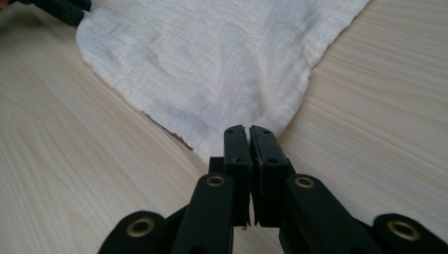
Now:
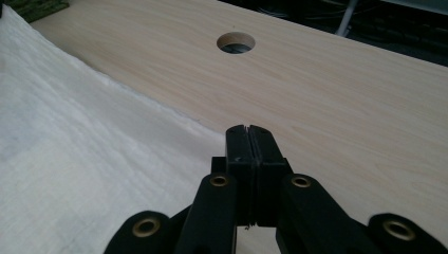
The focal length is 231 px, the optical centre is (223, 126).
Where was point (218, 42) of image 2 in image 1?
out of view
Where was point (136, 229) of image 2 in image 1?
on the gripper
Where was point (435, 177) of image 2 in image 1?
out of view
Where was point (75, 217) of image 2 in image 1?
[238, 22]
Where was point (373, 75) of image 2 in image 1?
out of view
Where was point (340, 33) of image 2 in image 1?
out of view
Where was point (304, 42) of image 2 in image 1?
out of view
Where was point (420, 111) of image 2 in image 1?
out of view
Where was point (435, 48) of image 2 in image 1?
out of view
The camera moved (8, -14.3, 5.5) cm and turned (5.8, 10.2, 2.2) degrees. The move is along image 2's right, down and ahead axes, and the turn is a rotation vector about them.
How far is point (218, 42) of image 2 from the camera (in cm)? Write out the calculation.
Match in image 1: out of view, so can't triangulate
Depth by eye: about 30.1 cm
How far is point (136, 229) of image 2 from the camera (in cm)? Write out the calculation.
Match in image 1: it moves with the camera, so can't triangulate
Depth by eye: about 5.5 cm
